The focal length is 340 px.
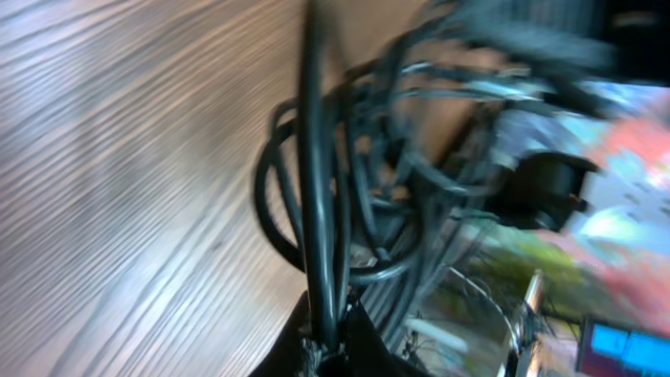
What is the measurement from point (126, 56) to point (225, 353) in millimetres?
222

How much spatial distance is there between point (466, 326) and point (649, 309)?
2.129ft

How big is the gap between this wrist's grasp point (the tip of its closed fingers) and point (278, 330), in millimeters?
239

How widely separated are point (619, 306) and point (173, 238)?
5.298 feet

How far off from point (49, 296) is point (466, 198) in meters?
0.383

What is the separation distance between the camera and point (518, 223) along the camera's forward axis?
36.6cm

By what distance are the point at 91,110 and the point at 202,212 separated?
0.087 m

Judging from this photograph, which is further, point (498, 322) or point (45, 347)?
point (498, 322)

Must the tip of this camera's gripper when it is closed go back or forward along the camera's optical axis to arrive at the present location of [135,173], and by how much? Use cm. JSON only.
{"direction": "forward", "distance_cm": 10.0}

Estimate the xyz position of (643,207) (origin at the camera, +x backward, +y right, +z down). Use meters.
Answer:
(-0.324, 0.296, 0.018)

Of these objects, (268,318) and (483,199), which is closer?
(268,318)

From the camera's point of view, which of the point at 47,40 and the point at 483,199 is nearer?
the point at 47,40

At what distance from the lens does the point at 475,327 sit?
1.459 meters

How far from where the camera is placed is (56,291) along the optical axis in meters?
0.178

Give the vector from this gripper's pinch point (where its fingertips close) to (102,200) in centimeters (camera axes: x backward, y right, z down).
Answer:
(-9.0, -12.8, -2.7)

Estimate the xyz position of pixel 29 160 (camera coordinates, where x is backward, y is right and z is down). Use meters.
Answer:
(-0.160, -0.146, -0.014)

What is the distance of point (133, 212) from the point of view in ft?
0.652

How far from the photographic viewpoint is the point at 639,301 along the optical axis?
1193mm

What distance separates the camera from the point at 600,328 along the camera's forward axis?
118.8 centimetres

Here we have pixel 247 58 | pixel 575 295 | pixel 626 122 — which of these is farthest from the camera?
pixel 575 295

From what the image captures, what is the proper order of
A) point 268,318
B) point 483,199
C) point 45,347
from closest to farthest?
point 45,347 → point 268,318 → point 483,199

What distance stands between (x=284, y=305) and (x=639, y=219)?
1.136 ft

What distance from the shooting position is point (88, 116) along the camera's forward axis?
0.569 ft

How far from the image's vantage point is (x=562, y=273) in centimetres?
133.3

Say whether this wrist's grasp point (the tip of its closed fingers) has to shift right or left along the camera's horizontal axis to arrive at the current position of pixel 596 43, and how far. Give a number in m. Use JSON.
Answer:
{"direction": "right", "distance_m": 0.108}

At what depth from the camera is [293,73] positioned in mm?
265

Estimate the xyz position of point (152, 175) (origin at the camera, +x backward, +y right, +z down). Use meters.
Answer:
(-0.202, -0.110, -0.008)
